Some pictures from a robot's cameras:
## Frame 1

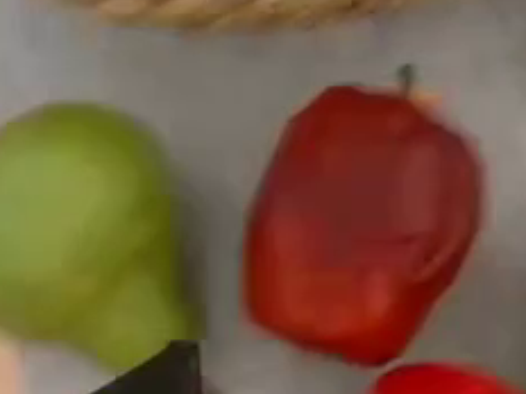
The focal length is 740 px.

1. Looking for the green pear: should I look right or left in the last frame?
Left.
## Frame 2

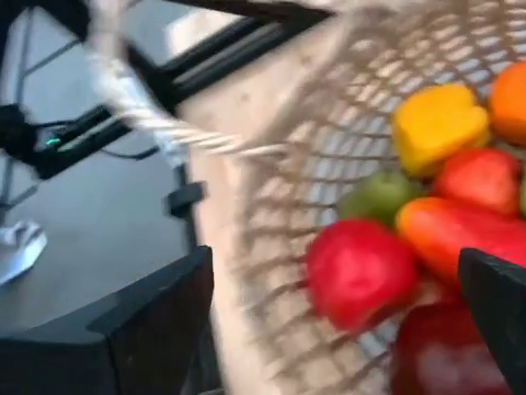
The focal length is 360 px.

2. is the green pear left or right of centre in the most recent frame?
Right.
